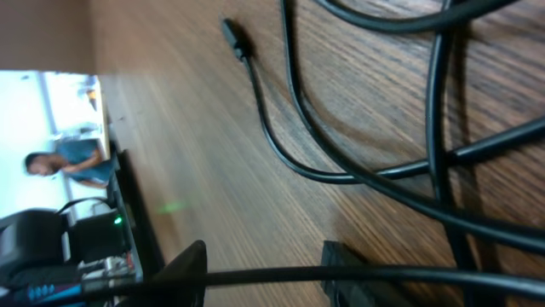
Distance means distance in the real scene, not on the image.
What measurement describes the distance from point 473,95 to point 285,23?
0.065 m

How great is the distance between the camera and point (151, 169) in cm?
33.3

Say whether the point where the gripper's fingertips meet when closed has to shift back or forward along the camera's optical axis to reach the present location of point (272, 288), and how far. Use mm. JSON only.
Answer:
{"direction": "forward", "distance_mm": 39}

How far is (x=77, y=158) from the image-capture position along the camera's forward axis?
172.6cm

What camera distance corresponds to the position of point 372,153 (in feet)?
0.258

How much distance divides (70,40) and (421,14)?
817 mm

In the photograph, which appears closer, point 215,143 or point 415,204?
point 415,204

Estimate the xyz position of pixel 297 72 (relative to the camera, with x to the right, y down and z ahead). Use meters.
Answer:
(0.010, -0.029, 0.100)

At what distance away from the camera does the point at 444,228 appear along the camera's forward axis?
0.064m

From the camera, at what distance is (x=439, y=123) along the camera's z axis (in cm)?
6.1

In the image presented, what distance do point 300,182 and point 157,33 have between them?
208 mm

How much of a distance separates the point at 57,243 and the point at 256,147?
0.335 meters

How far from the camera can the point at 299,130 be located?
0.339ft

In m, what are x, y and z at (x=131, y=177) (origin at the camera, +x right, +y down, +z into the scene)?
(-0.225, 0.041, 0.448)

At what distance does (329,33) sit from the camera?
0.282 feet

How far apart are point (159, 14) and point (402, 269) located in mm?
248

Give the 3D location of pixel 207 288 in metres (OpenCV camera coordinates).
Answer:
(-0.049, 0.106, 0.215)

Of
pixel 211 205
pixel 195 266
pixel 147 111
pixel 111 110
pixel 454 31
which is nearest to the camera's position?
pixel 454 31

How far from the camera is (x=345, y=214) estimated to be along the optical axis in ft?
0.295

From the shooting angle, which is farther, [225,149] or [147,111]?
[147,111]

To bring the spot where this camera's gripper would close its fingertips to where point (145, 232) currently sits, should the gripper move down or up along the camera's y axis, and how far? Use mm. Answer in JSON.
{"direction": "down", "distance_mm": 74}

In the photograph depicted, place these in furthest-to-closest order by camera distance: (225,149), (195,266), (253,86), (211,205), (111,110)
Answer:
(111,110)
(211,205)
(225,149)
(253,86)
(195,266)

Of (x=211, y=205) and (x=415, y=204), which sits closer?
(x=415, y=204)

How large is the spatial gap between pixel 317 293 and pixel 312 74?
0.270 feet

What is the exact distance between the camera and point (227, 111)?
5.85 inches

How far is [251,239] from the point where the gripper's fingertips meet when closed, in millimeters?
52

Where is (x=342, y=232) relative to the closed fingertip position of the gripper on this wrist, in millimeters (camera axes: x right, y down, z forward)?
(24, -8, -3)
